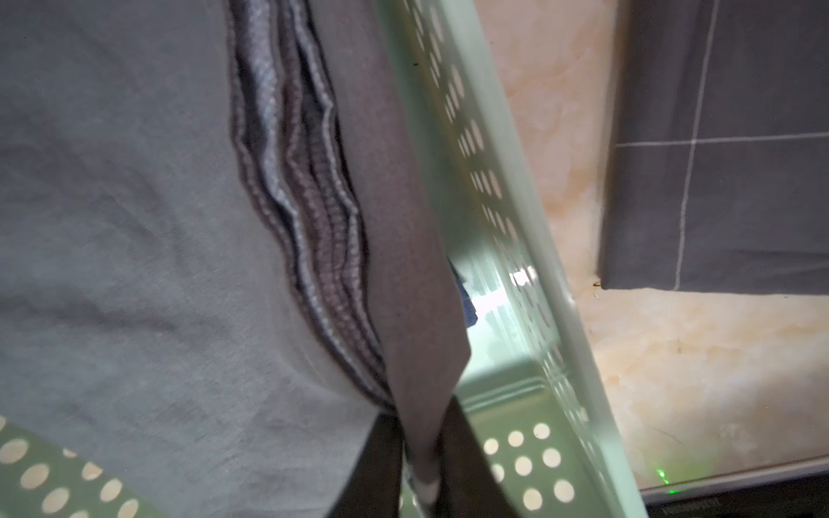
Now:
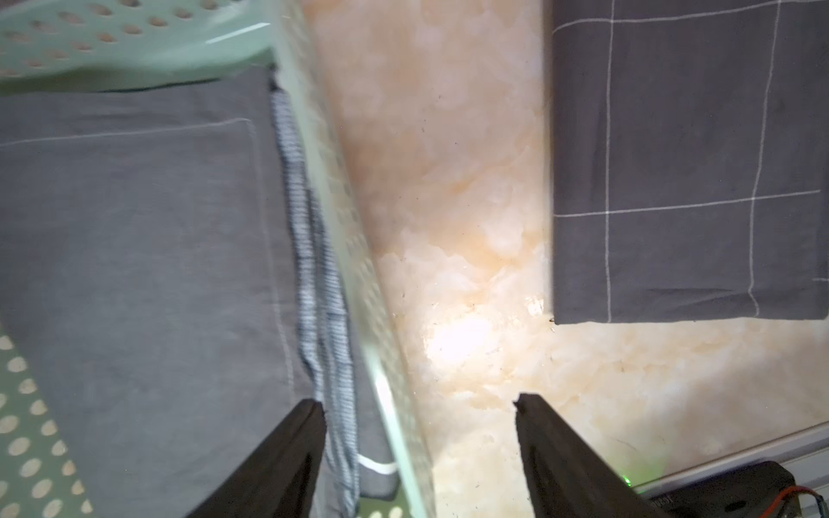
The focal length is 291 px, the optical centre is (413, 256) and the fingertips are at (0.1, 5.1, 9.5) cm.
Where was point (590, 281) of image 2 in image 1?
[657, 235]
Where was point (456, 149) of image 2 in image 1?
[493, 51]
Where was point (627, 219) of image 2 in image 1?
[722, 152]
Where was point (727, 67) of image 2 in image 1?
out of view
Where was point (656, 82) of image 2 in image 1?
out of view
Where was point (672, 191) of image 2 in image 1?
[795, 111]
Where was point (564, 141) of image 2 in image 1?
[645, 37]
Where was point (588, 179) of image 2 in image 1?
[673, 91]
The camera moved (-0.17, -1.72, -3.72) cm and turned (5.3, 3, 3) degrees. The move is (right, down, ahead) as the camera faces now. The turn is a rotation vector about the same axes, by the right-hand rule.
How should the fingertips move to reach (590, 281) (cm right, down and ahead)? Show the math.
Match in image 1: (657, 235)
Lens distortion: small
Without the rotation = (657, 235) rotated by (-5.3, -3, -3) degrees = (631, 250)
Shift in x = 631 - 590 = 41 px
Pixels from centre = 631 - 413 = 218 px
Depth = (focal length · move right - pixels from centre · move ahead) / shift = (291 · (-0.17) - 218 · (-3.72)) / 41 = (-49.47 - (-810.96)) / 41 = 761.49 / 41 = 18.6 cm
Right of the camera = (x - centre x) · depth / focal length = (590 - 413) · 18.6 / 291 = 11.3 cm
Down from the camera = (y - centre y) · depth / focal length = (281 - 256) · 18.6 / 291 = 1.6 cm
Offset = (right, down, depth) - fingertips = (11.3, 1.6, 18.6) - (0.1, 5.1, 9.5) = (11.2, -3.5, 9.1) cm
Between the fingers? no
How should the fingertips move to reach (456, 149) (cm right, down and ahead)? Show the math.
Match in image 1: (493, 51)
Lens distortion: small
Without the rotation = (493, 51) rotated by (-5.3, -3, -3) degrees = (463, 88)
Shift in y = 88 - 149 = -61 px
Pixels from centre = 88 - 256 = -168 px
Depth = (focal length · move down - pixels from centre · move ahead) / shift = (291 · (-1.72) - (-168) · (-3.72)) / (-61) = (-500.52 - 624.96) / (-61) = -1125.48 / (-61) = 18.5 cm
Right of the camera ≈ 2.7 cm
Down from the camera ≈ -6.4 cm
Offset = (right, down, depth) - fingertips = (2.7, -6.4, 18.5) - (0.1, 5.1, 9.5) = (2.6, -11.5, 9.0) cm
Between the fingers? no
